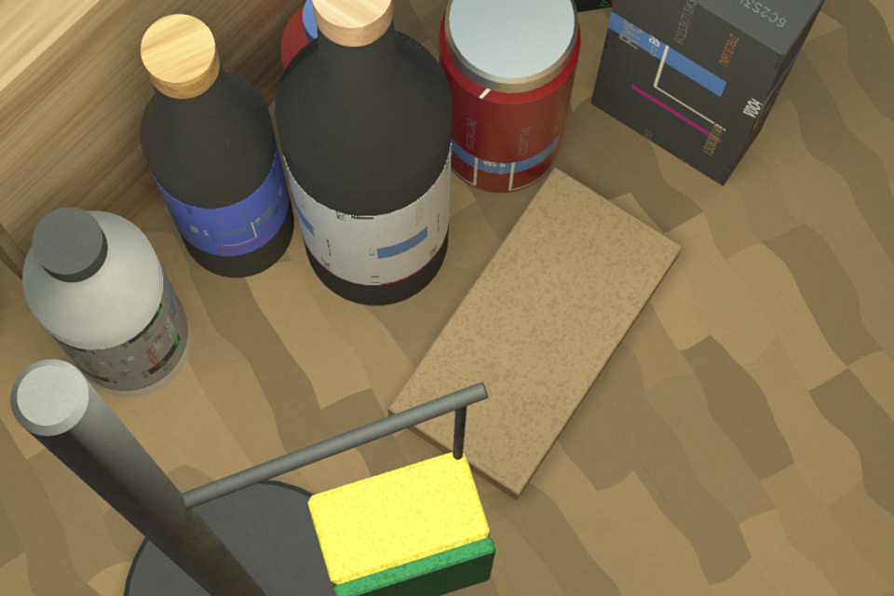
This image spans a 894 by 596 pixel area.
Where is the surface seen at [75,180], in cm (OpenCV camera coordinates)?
(-17.3, -5.5, 83.4)

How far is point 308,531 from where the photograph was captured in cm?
89.0

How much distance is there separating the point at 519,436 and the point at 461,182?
0.145 meters

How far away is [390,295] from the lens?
3.019 feet

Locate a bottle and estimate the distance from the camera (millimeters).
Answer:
(368,153), 739 millimeters

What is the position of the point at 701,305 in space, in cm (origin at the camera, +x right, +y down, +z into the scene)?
(13.3, 0.4, 93.8)

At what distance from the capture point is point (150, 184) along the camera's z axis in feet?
2.992

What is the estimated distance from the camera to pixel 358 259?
33.71 inches

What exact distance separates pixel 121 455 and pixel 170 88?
288mm

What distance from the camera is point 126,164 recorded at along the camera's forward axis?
86.8 cm

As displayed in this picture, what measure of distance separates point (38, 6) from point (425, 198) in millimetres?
188

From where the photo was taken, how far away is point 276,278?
94.0 cm

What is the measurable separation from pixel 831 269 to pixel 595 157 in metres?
0.138

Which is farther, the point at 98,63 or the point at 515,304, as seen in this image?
the point at 515,304

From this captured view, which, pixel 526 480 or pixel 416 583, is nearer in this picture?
pixel 416 583

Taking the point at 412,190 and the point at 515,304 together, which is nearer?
the point at 412,190

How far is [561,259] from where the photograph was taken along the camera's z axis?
0.923m

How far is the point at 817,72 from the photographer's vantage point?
3.193 ft
